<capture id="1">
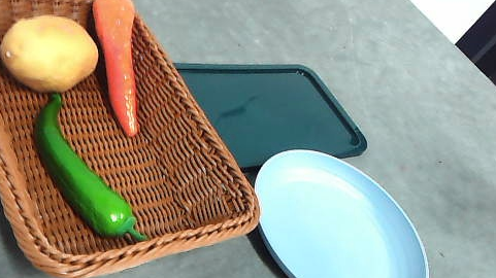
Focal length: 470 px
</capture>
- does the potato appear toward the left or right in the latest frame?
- left
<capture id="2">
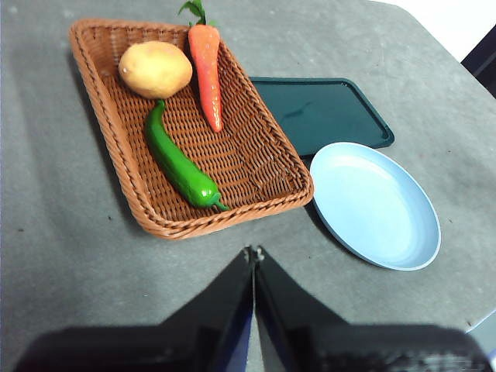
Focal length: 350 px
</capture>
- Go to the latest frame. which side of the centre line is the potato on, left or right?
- left
